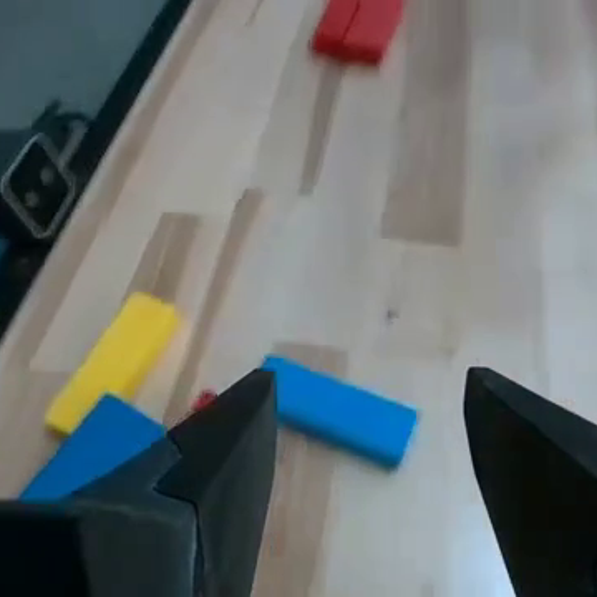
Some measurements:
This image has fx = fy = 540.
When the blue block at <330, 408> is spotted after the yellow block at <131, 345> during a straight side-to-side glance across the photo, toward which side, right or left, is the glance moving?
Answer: right
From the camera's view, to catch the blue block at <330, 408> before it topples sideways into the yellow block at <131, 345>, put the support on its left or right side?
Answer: left
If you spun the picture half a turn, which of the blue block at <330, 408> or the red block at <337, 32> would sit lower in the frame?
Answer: the red block
